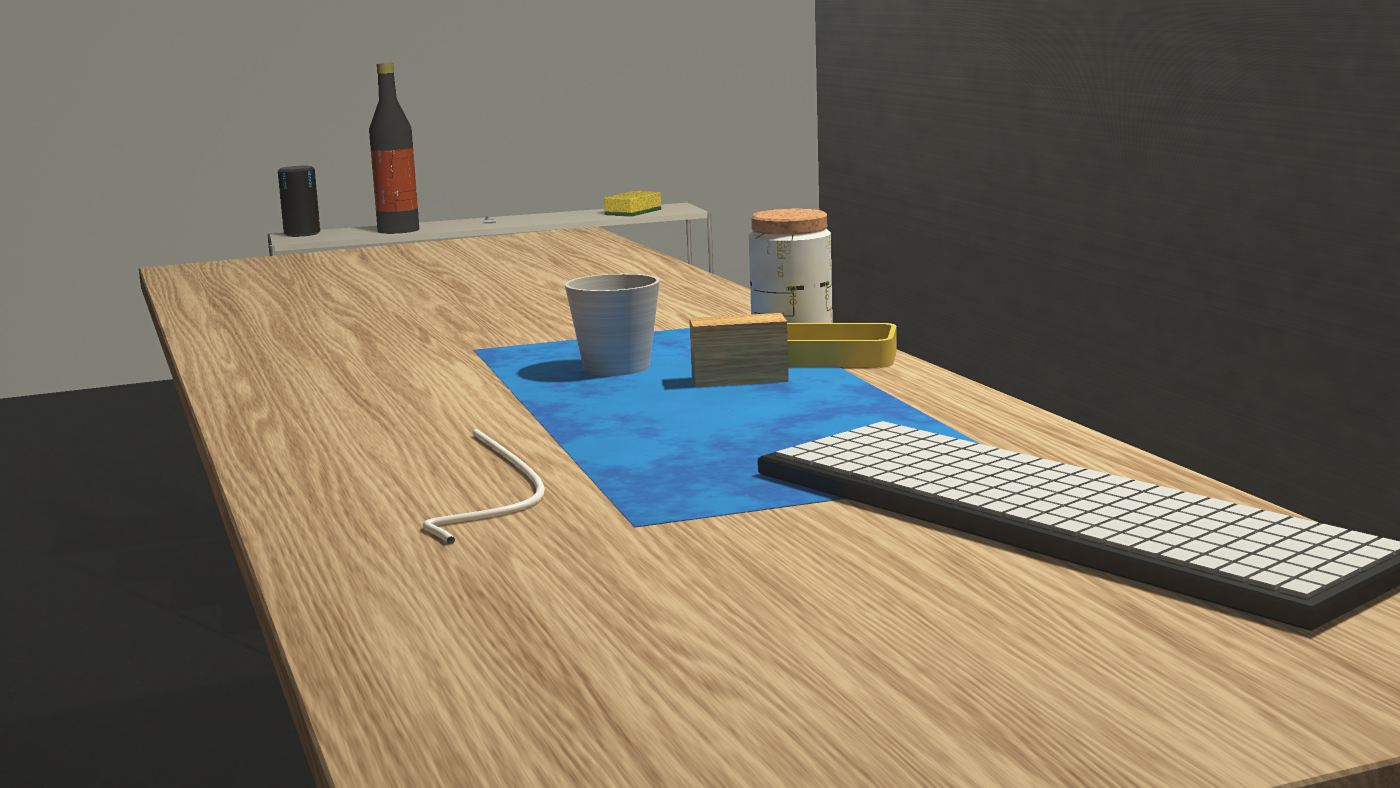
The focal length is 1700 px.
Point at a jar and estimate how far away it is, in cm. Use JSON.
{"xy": [791, 265], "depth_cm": 161.7}
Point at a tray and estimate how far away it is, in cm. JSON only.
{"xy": [841, 344], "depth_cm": 153.7}
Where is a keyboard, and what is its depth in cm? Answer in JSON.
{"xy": [1103, 521], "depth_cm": 104.2}
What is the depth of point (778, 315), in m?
1.51
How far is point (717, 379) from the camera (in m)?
1.49
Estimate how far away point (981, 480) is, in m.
1.13
